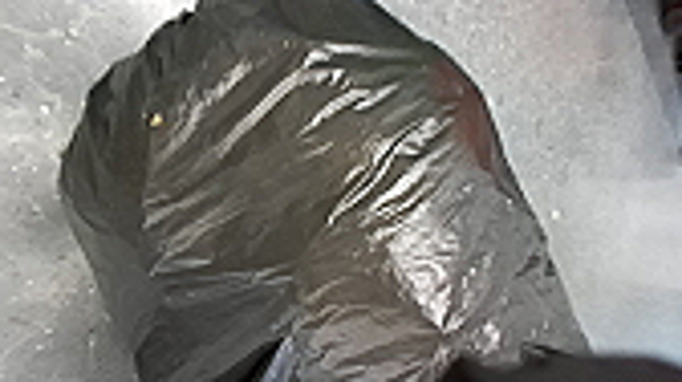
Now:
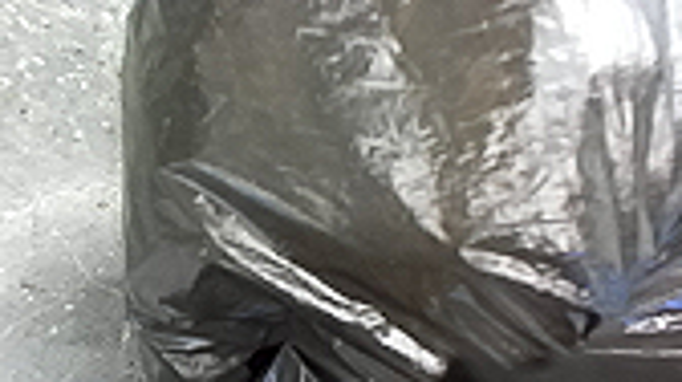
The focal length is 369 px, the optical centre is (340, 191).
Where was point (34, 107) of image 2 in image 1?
out of view
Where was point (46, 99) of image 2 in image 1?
out of view
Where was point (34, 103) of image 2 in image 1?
out of view
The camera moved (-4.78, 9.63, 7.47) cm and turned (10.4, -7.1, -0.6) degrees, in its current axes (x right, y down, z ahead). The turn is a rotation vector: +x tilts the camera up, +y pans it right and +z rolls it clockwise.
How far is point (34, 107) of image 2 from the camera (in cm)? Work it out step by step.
Same point in image 1: out of view, so can't triangulate
Estimated depth ≈ 18.3 cm
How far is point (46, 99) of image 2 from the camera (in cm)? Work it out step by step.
Same point in image 1: out of view, so can't triangulate
Estimated depth ≈ 18.6 cm
